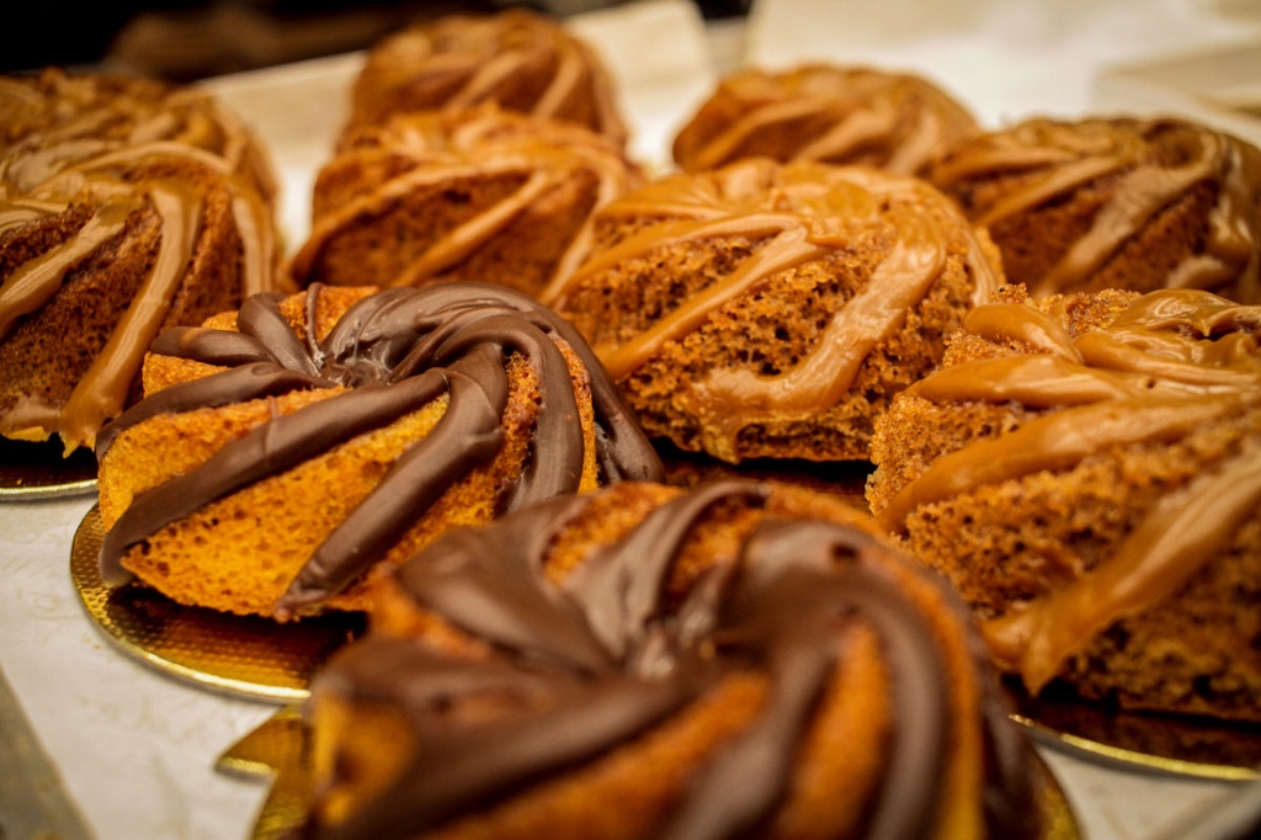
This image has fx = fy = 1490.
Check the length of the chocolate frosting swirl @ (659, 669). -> 8.9 cm
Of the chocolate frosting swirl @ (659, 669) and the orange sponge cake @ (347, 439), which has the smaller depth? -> the chocolate frosting swirl
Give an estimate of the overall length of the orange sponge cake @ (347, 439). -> 9.2 cm
